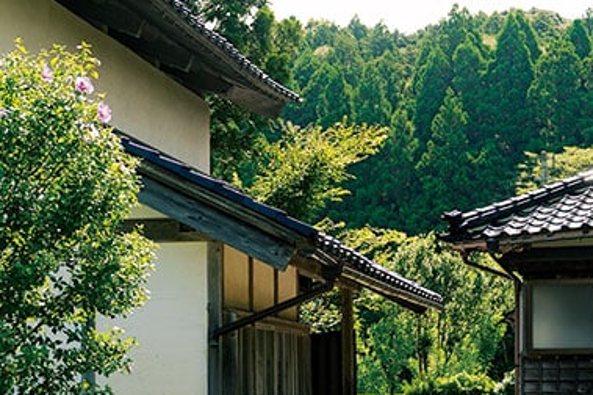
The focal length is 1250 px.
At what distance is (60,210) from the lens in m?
7.59

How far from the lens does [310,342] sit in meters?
14.6

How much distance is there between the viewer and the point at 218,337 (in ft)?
33.7

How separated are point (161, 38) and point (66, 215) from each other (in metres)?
6.38

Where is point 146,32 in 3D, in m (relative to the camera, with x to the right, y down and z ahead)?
(-1.60, -1.75, 13.54)

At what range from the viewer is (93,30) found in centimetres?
1340

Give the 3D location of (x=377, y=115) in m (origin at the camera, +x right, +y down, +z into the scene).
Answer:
(3.78, -3.79, 58.72)

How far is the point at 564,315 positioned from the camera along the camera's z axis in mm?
15134

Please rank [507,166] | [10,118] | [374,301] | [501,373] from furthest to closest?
[507,166] > [501,373] > [374,301] > [10,118]

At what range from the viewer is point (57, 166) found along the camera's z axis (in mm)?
7726

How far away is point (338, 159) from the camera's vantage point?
838 inches

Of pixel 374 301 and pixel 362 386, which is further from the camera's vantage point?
pixel 362 386

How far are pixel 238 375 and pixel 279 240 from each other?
179 centimetres

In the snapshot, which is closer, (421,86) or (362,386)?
(362,386)

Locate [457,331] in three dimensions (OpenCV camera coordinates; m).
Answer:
(4.16, 3.45, 32.09)

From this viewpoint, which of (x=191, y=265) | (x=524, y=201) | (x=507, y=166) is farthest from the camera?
(x=507, y=166)

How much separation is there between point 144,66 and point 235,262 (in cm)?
404

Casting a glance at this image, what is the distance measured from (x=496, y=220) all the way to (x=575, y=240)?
0.95m

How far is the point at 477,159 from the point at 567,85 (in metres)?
6.66

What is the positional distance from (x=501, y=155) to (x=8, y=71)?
50221 millimetres

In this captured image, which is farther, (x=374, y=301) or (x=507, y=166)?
(x=507, y=166)

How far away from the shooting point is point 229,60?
1447 cm

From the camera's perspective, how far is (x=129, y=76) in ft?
46.1
